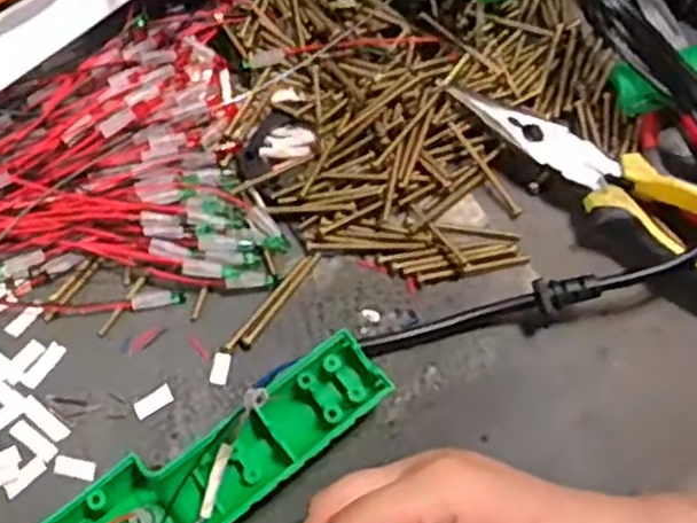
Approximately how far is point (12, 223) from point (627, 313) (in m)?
0.295

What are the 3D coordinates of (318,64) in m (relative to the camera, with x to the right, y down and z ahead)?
(-0.016, -0.103, 0.432)

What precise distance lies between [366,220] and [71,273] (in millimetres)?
145

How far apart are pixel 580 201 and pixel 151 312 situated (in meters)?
0.217

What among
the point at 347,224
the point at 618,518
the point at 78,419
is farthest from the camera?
the point at 347,224

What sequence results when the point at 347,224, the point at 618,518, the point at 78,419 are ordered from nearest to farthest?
the point at 618,518 < the point at 78,419 < the point at 347,224

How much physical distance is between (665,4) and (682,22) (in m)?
0.014

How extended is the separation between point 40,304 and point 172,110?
117mm

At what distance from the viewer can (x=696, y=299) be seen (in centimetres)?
41.9

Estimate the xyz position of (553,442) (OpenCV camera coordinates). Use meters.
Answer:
(0.088, 0.078, 0.386)

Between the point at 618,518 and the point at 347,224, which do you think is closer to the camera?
the point at 618,518

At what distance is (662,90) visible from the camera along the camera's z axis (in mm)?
431

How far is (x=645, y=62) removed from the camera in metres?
0.422

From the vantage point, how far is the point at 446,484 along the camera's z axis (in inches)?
11.82

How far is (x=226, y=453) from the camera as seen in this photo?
0.338 meters

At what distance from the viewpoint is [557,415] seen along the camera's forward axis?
391 mm

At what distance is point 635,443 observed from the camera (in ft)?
1.283

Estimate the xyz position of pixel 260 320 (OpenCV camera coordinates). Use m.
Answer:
(-0.041, 0.027, 0.387)

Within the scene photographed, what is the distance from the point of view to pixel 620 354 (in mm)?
404

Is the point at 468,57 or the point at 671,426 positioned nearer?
the point at 671,426

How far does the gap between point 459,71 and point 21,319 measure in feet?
0.842

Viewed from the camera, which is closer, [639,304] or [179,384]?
[179,384]

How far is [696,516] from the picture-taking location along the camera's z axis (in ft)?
1.050
